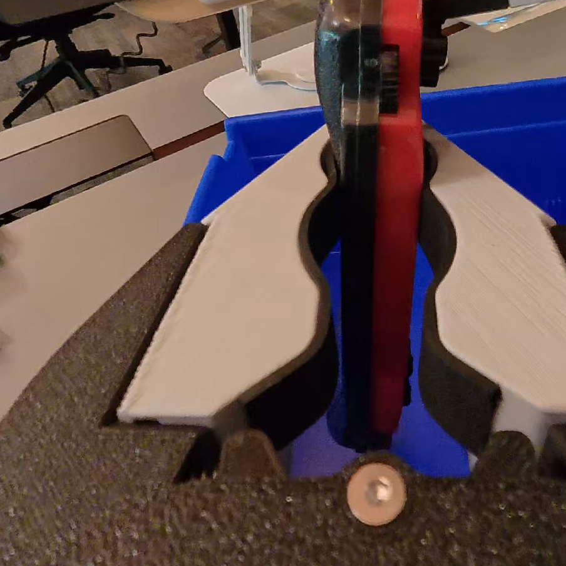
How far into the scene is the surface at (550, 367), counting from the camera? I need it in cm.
6.7
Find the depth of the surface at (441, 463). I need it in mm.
229
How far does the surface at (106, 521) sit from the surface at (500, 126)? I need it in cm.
25.4
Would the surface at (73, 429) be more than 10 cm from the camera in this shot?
No.
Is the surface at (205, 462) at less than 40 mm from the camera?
No.
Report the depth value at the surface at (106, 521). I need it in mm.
61
